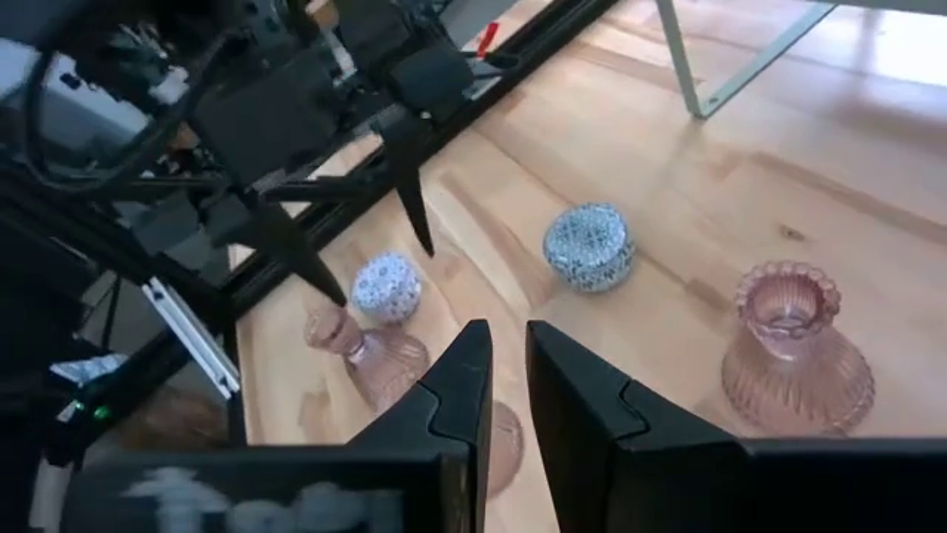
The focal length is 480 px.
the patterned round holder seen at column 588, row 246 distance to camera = 33.6cm
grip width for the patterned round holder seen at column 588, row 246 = 5.7cm
